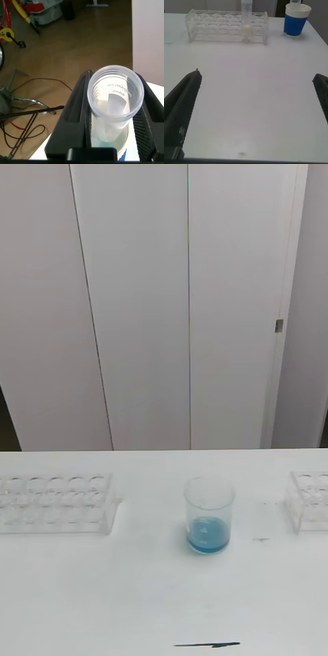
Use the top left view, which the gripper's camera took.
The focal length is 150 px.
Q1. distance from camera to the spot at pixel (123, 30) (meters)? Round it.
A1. 1.99

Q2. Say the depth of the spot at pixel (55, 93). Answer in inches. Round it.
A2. 58

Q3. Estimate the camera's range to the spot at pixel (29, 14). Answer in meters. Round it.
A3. 2.88

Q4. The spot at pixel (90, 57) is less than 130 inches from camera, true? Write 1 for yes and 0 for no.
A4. 1

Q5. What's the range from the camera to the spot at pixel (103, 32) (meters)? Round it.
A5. 2.10

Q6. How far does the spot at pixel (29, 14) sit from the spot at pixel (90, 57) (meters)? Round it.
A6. 1.86

